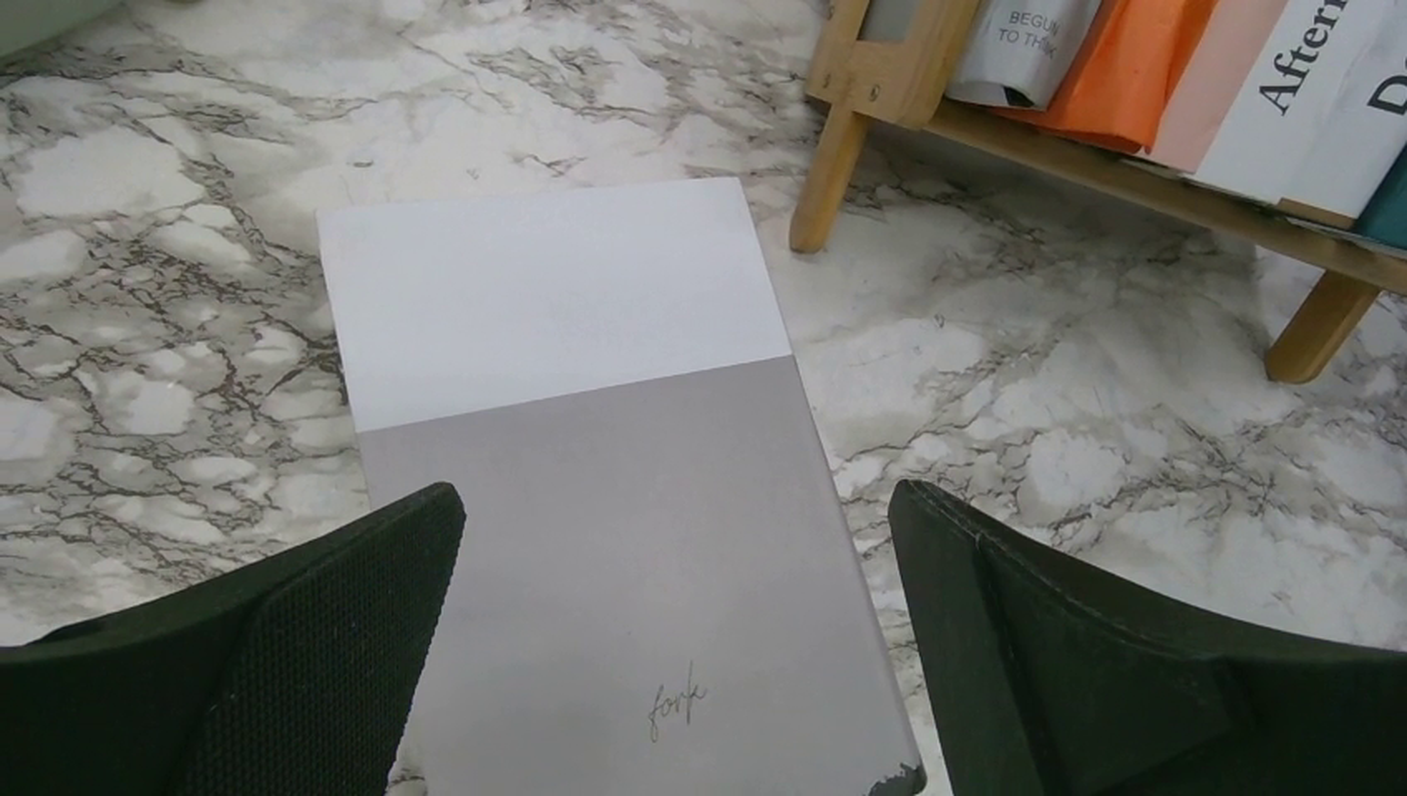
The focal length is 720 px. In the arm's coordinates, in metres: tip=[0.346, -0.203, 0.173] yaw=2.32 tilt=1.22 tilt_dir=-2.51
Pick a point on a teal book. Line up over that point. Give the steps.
Teal book: pixel (1374, 224)
Where the gripper would land: (581, 561)
Gap right in the image ≈ 0.285 m
Gap up in the image ≈ 0.124 m
Image right, in the arm's axes = (cos(yaw), sin(yaw)) = (cos(2.32), sin(2.32)) = (-0.681, 0.732)
Image up, in the arm's axes = (-sin(yaw), cos(yaw)) = (-0.732, -0.681)
Move = gap right × image right + gap up × image up = 0.285 × (-0.681, 0.732) + 0.124 × (-0.732, -0.681) = (-0.285, 0.124) m
New position = tip + move = (0.346, -0.203) + (-0.285, 0.124) = (0.061, -0.079) m
Distance to move = √((-0.285)² + 0.124²) = 0.311 m
Lined up before the move (within 0.02 m)? 0.311 ≥ 0.02, so no
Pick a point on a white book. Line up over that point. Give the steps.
White book: pixel (1273, 87)
Where the gripper would land: (581, 561)
Gap right in the image ≈ 0.231 m
Gap up in the image ≈ 0.168 m
Image right, in the arm's axes = (cos(yaw), sin(yaw)) = (cos(2.32), sin(2.32)) = (-0.681, 0.732)
Image up, in the arm's axes = (-sin(yaw), cos(yaw)) = (-0.732, -0.681)
Move = gap right × image right + gap up × image up = 0.231 × (-0.681, 0.732) + 0.168 × (-0.732, -0.681) = (-0.280, 0.055) m
New position = tip + move = (0.346, -0.203) + (-0.280, 0.055) = (0.066, -0.148) m
Distance to move = √((-0.280)² + 0.055²) = 0.285 m
Lined up before the move (within 0.02 m)? 0.285 ≥ 0.02, so no
